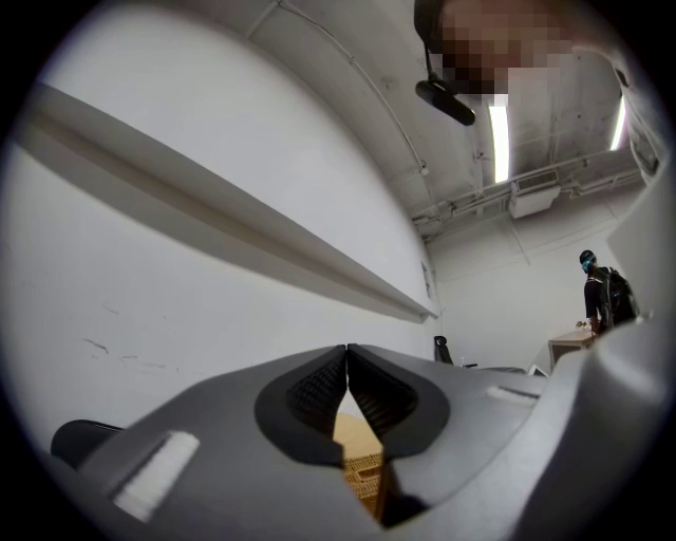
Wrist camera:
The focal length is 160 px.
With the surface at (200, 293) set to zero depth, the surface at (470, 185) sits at 1630 mm.
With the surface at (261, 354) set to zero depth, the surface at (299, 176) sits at 131 mm.
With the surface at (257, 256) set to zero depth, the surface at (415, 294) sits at 936 mm.
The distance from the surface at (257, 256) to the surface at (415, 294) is 1441 mm.
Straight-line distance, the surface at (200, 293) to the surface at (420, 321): 2329 mm.
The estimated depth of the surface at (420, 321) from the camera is 2008 mm.
